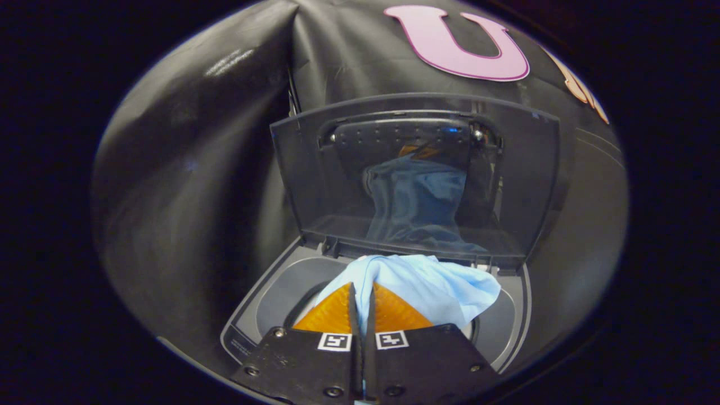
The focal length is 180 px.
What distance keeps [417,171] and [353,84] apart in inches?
11.48

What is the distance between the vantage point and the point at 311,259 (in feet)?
0.749

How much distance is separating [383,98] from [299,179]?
15.6 cm

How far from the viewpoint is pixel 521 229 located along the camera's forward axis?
0.502 feet

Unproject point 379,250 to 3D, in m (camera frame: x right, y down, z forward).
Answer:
(0.020, 0.058, 0.229)

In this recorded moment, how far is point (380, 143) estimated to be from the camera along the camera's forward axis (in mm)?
163

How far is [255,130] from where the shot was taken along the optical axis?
271 millimetres

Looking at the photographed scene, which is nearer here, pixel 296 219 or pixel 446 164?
pixel 446 164

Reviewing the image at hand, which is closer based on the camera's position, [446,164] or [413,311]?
[413,311]

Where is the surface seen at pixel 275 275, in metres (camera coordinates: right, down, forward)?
(-0.121, 0.103, 0.216)

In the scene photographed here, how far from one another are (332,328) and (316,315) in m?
0.016

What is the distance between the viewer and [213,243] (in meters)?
0.230

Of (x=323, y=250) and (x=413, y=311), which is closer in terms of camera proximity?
(x=413, y=311)

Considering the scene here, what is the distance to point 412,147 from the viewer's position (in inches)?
6.19

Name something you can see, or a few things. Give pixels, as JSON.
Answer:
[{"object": "light blue garment", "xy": [433, 284]}, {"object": "washing machine lid", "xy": [523, 180]}]

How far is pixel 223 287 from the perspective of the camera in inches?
9.34

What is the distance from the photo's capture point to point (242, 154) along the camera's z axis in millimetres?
262
